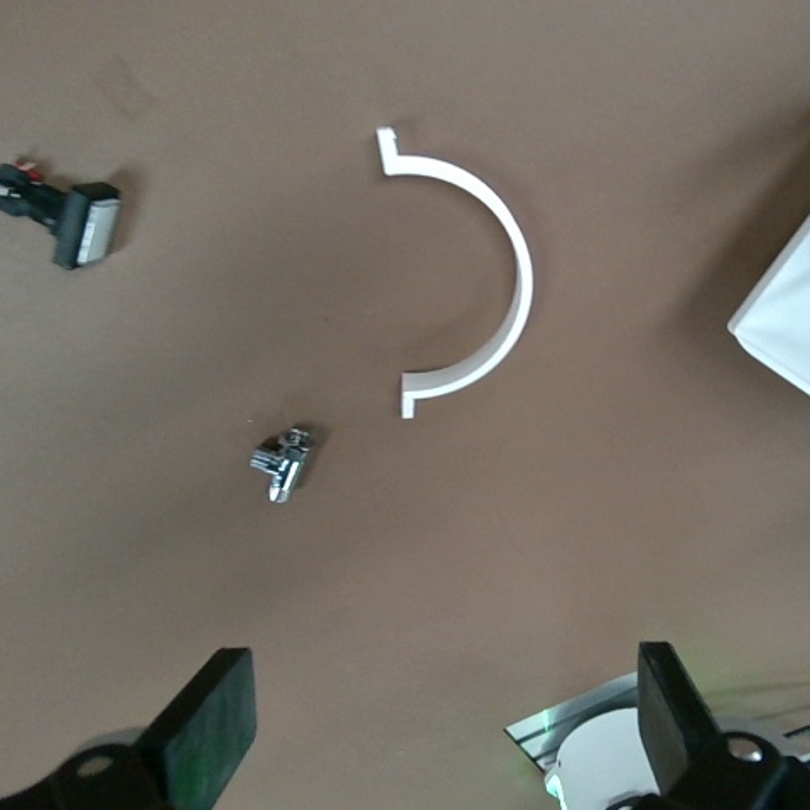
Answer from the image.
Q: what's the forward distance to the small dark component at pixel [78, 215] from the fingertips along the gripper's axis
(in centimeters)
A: Still 22.9cm.
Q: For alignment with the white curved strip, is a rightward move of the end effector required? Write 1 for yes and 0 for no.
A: 0
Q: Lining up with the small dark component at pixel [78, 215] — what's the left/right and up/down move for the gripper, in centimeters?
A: Adjust 23.2cm left and 15.8cm up.
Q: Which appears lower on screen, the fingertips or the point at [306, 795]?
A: In the image, the point at [306, 795] appears lower than the fingertips.
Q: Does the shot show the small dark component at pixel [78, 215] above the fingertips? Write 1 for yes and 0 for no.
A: 1.
